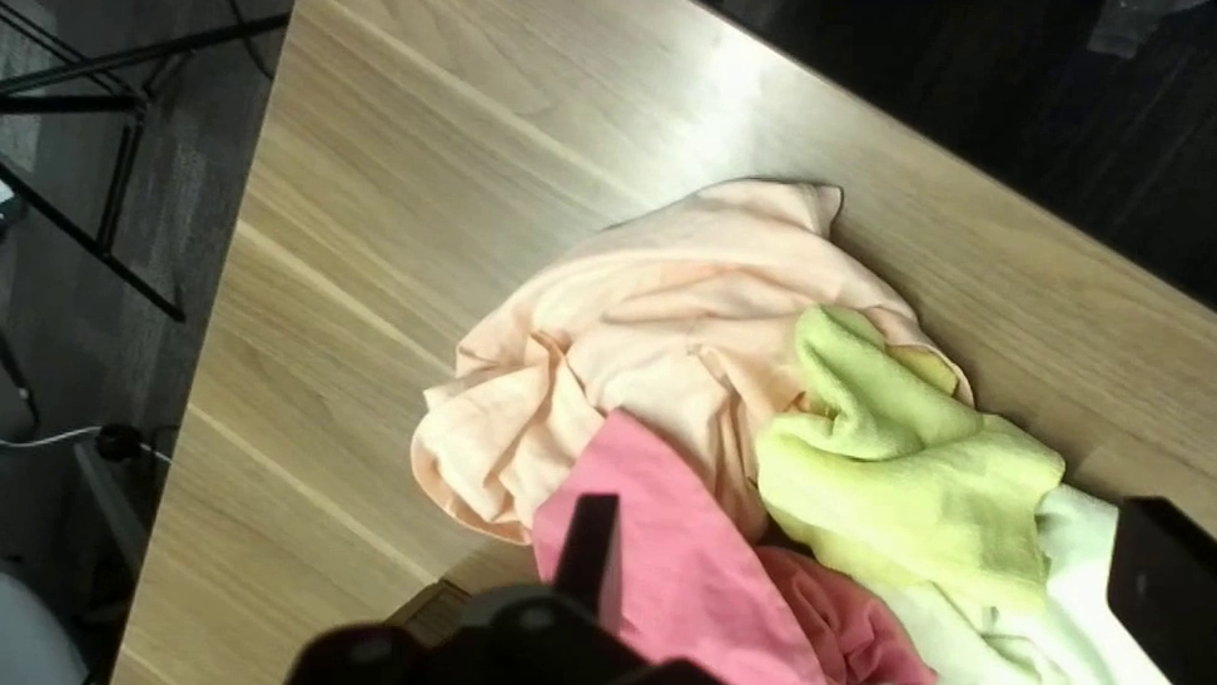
Query: If you faced the camera, which of your ears, right or left, would be nearer to the yellow-green cloth @ x=907, y=478?
Result: left
Query: Which way must the camera pan, right or left, for the pink cloth @ x=857, y=635 to arrive at the middle of the frame?
Result: right
